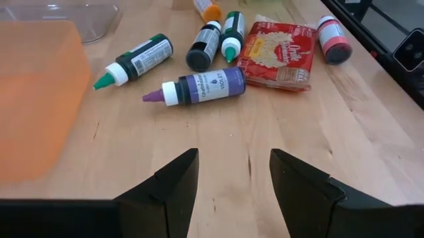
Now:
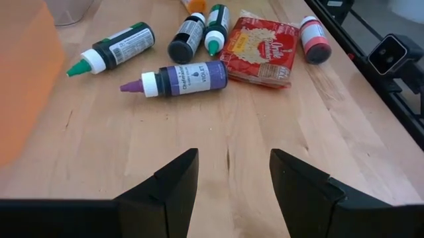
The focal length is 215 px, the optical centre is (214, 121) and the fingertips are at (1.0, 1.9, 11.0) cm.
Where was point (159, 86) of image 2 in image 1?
[179, 95]
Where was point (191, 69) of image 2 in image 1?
[209, 77]
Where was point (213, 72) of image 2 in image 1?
[231, 78]
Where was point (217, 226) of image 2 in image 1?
[241, 232]
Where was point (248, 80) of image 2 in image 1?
[266, 84]
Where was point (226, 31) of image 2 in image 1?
[242, 37]
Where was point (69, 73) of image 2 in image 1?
[95, 87]
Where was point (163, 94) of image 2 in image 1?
[183, 102]
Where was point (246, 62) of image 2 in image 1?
[263, 67]
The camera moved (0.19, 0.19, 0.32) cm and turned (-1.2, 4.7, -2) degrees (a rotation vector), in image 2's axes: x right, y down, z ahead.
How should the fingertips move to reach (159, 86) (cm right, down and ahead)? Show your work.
Match in image 1: (179, 95)
Lens distortion: small
Without the rotation = (179, 95) rotated by (1.2, -4.7, 2) degrees = (162, 88)
Disparity in x = 162 - 159 = 3 px, too small to triangulate
Depth by eye: about 22.7 cm
Right of the camera = (x - centre x) * depth / focal length = (159 - 214) * 22.7 / 215 = -5.8 cm
Down from the camera = (y - centre y) * depth / focal length = (86 - 121) * 22.7 / 215 = -3.7 cm
Offset = (right, down, depth) - fingertips = (-5.8, -3.7, 22.7) - (1.0, 1.9, 11.0) = (-6.8, -5.6, 11.7) cm
Would the fingertips close on that exact spot? no
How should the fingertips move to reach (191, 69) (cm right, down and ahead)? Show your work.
Match in image 1: (209, 77)
Lens distortion: small
Without the rotation = (209, 77) rotated by (1.2, -4.7, 2) degrees = (193, 72)
Disparity in y = 72 - 69 = 3 px, too small to triangulate
Depth by eye: about 23.6 cm
Right of the camera = (x - centre x) * depth / focal length = (191 - 214) * 23.6 / 215 = -2.5 cm
Down from the camera = (y - centre y) * depth / focal length = (69 - 121) * 23.6 / 215 = -5.7 cm
Offset = (right, down, depth) - fingertips = (-2.5, -5.7, 23.6) - (1.0, 1.9, 11.0) = (-3.5, -7.6, 12.6) cm
Would the fingertips close on that exact spot? no
